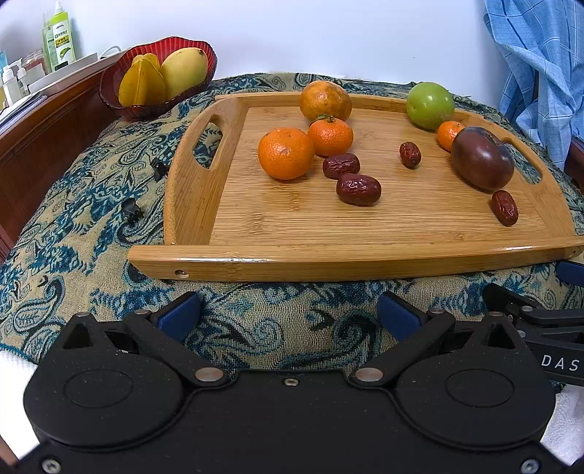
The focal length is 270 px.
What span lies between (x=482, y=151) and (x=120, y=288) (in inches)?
11.70

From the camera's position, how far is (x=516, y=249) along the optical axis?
0.136 meters

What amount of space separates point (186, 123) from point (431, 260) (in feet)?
0.989

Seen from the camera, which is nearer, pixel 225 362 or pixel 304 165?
pixel 225 362

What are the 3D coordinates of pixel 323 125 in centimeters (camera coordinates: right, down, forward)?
(2.7, -8.7, 21.5)

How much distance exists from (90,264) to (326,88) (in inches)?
10.25

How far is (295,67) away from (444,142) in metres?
0.462

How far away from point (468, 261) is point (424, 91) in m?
0.212

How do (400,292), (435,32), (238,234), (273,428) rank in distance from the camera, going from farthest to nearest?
1. (435,32)
2. (238,234)
3. (400,292)
4. (273,428)

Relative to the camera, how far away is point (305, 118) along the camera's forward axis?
0.938 ft

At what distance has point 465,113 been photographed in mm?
306

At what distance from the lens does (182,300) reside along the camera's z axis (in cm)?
12.0

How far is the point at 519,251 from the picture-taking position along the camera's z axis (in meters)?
0.136

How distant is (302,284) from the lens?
152mm

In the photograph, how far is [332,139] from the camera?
213 mm

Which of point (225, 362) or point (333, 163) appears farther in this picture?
point (333, 163)

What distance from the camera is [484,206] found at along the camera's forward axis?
0.191m

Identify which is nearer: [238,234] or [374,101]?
[238,234]

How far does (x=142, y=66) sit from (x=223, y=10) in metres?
0.324

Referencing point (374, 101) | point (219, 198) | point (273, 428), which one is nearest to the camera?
point (273, 428)

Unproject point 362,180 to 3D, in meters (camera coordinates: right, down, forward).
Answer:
(0.049, -0.034, 0.179)

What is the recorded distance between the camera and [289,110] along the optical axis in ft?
0.999

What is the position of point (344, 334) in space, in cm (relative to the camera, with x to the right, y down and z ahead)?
(2.9, 5.7, 13.9)
